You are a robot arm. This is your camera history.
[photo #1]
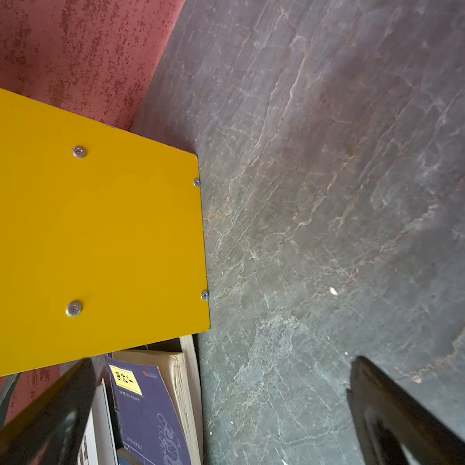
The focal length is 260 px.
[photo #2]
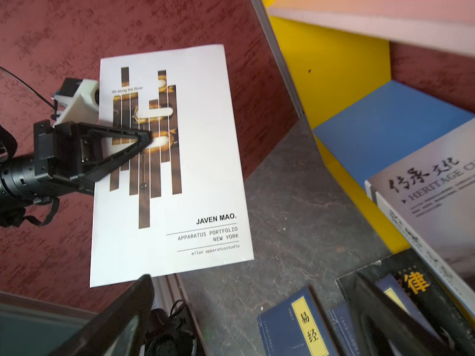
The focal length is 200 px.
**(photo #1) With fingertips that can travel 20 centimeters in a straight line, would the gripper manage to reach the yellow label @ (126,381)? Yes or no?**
no

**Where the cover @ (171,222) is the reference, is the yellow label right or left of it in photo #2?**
right

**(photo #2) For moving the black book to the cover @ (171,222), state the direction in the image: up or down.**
up

